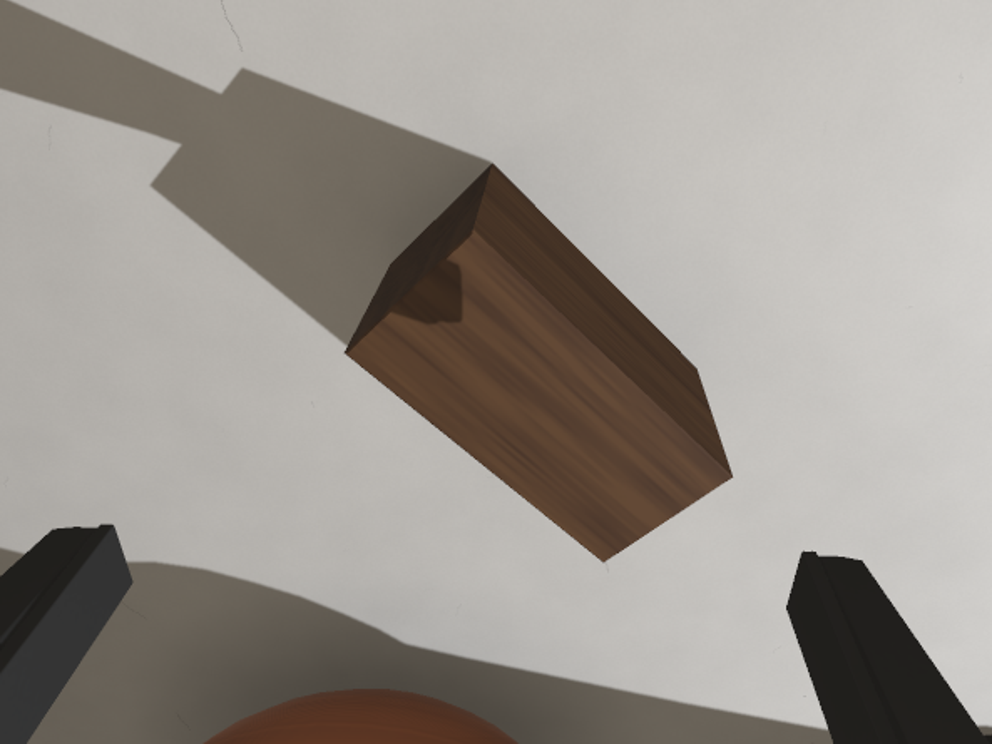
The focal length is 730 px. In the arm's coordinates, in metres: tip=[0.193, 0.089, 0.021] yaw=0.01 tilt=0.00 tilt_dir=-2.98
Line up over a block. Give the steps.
Block: pixel (542, 370)
Where the gripper would land: (486, 385)
Offset right in the picture ≈ 0.011 m
Offset up in the picture ≈ 0.004 m
Picture right, in the arm's axes = (cos(yaw), sin(yaw)) = (cos(0.01), sin(0.01)) = (1.000, 0.010)
Picture up, in the arm's axes = (-sin(yaw), cos(yaw)) = (-0.010, 1.000)
Move = offset right × picture right + offset up × picture up = 0.011 × (1.000, 0.010) + 0.004 × (-0.010, 1.000) = (0.011, 0.004) m
Goal = tip + move = (0.193, 0.089) + (0.011, 0.004) = (0.204, 0.093) m
Length of the move = √(0.011² + 0.004²) = 0.012 m
Lined up already (within 0.02 m)? 0.012 < 0.02, so yes
